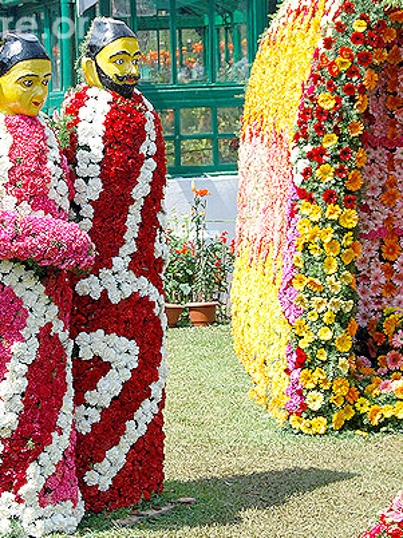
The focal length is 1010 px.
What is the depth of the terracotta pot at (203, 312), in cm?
1085.9
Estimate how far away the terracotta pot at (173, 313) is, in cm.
1079.7
